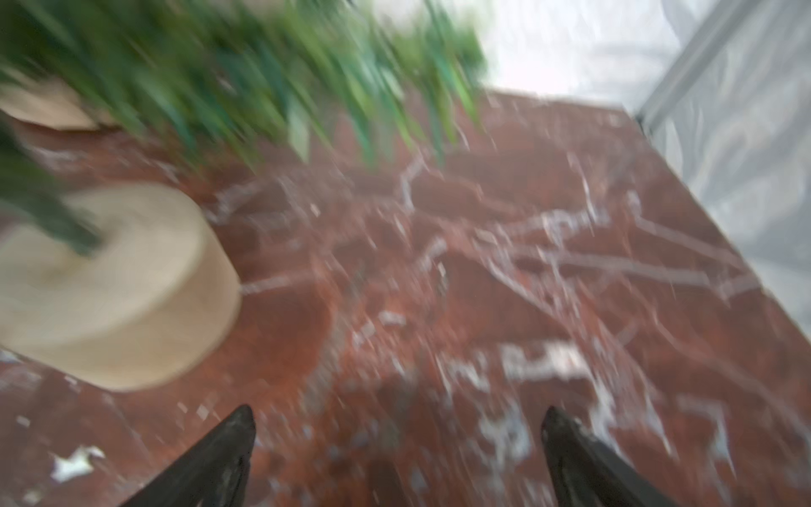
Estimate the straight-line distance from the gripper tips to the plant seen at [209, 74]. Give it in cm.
10.2
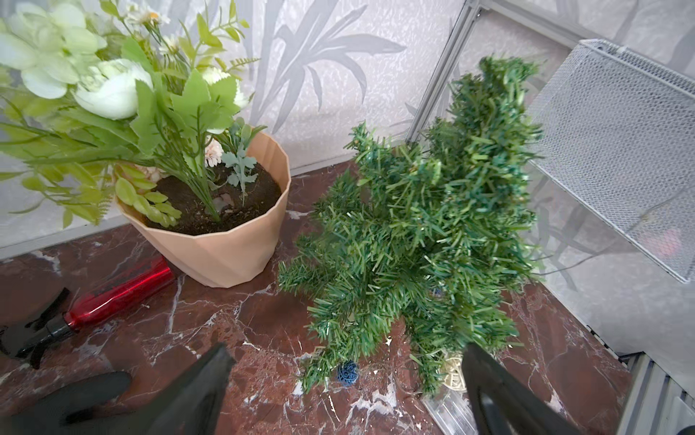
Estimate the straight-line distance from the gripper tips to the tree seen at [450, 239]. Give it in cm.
12.0
